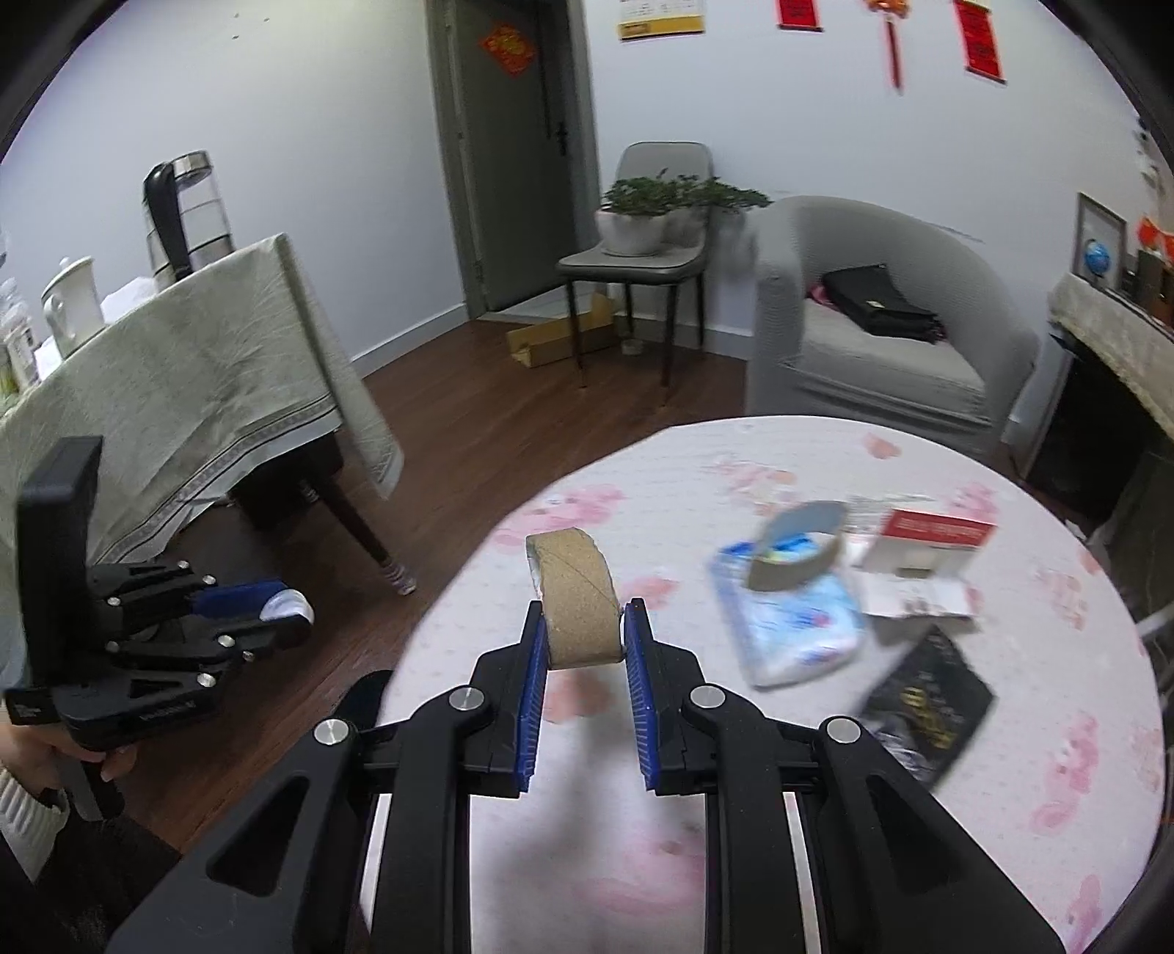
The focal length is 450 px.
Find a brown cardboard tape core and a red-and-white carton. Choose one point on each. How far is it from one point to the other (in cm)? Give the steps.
Brown cardboard tape core: pixel (574, 599), depth: about 11.5 cm
Red-and-white carton: pixel (929, 544), depth: about 18.2 cm
Difference in the image plane: about 18.0 cm
Depth difference = 18.2 - 11.5 = 6.7 cm
Straight-line distance = sqrt(difference in the image plane^2 + depth difference^2) = sqrt(18.0^2 + 6.7^2) = 19.2 cm
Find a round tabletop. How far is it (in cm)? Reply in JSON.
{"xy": [759, 752], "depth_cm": 6.2}
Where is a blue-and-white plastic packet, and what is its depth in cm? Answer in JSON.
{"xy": [797, 624], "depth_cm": 17.1}
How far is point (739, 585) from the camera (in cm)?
19.3
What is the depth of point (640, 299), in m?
1.67
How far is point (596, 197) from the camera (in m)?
1.53
